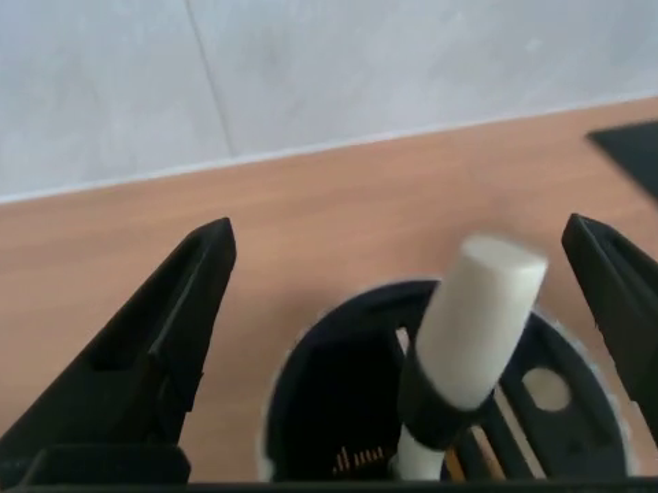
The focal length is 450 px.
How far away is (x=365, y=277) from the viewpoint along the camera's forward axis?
1.504 ft

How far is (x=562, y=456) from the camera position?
150mm

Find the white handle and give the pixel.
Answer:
(476, 333)

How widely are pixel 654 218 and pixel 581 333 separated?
23.0 centimetres

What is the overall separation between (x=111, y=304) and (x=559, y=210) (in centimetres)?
50.4

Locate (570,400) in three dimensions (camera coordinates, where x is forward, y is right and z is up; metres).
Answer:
(0.163, 0.093, -0.060)

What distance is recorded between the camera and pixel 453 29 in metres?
0.56

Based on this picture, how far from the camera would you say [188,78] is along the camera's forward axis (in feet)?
1.78

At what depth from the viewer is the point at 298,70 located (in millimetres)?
559

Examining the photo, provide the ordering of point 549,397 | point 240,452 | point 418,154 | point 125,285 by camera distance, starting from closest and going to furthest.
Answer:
point 549,397
point 240,452
point 125,285
point 418,154

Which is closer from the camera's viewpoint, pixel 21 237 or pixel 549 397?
pixel 549 397

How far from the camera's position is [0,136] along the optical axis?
0.55 meters

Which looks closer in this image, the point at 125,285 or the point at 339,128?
the point at 125,285

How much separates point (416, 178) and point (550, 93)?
284 mm

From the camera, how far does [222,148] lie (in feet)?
2.02

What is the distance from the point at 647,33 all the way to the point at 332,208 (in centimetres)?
54.2

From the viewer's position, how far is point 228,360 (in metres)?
0.40

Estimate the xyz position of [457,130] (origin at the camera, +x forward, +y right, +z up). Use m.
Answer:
(0.641, 0.189, 0.170)
